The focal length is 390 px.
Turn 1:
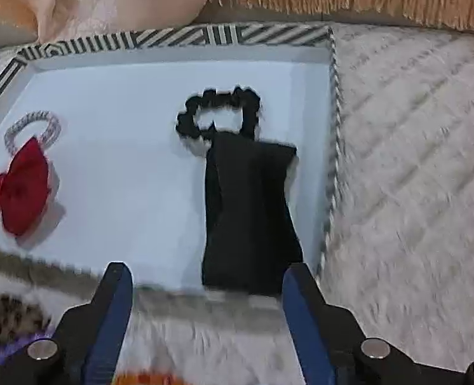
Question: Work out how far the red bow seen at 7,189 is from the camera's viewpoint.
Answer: 26.9 cm

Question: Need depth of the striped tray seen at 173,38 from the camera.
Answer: 33.3 cm

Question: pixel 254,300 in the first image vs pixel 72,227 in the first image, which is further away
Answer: pixel 72,227 in the first image

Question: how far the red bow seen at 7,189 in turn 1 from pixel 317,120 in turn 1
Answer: 24.5 cm

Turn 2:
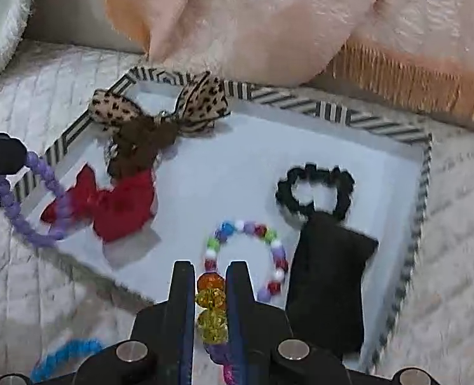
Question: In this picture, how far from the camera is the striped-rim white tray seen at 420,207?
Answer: 27.6 cm

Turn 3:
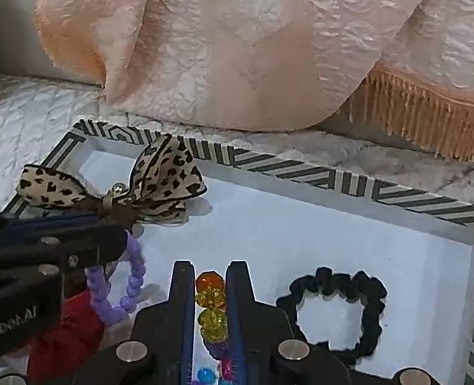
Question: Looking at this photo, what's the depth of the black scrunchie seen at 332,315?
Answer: 22.2 cm

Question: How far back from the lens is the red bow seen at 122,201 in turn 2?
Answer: 32.0 cm

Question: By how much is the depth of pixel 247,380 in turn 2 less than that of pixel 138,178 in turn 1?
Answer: 20.5 cm

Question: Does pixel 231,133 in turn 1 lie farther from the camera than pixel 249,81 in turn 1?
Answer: no

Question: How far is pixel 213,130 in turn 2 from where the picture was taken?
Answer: 39.2 cm

